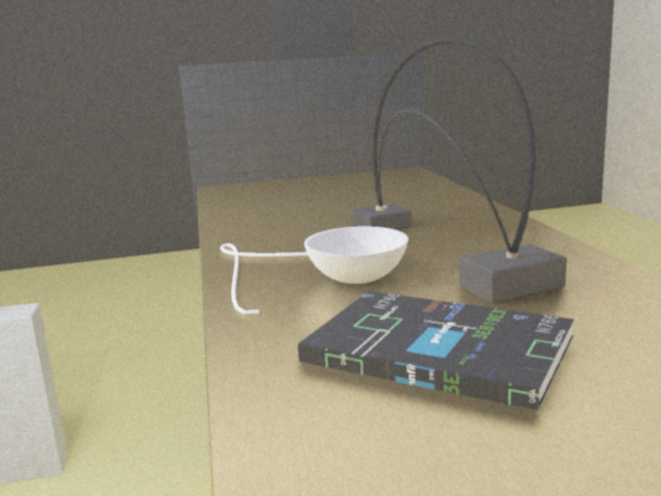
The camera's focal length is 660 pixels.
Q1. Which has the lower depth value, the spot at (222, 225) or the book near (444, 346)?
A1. book near (444, 346)

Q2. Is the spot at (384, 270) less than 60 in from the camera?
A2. yes

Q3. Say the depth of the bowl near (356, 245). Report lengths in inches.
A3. 37

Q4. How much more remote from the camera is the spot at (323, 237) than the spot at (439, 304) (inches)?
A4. 8

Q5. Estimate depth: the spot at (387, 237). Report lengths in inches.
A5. 37

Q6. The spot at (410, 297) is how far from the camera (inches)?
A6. 30

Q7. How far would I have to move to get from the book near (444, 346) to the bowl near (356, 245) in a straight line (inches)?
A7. 13

